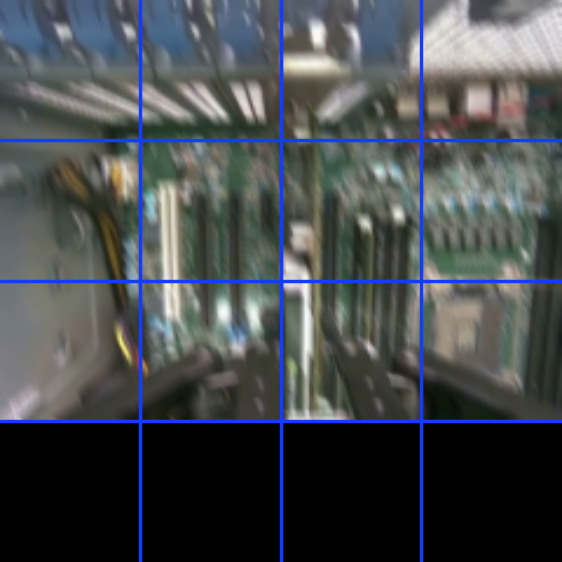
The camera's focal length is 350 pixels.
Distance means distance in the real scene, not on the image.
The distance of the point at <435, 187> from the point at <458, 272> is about 2.4 inches.
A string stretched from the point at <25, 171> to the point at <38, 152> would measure 0.5 inches.
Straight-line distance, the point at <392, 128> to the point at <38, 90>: 7.3 inches.
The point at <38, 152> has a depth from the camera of 6.1 inches.
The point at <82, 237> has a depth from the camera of 7.1 inches.
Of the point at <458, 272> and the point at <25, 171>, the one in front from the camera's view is the point at <25, 171>.
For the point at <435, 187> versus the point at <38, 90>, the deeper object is the point at <435, 187>.
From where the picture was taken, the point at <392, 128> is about 8.5 inches away.
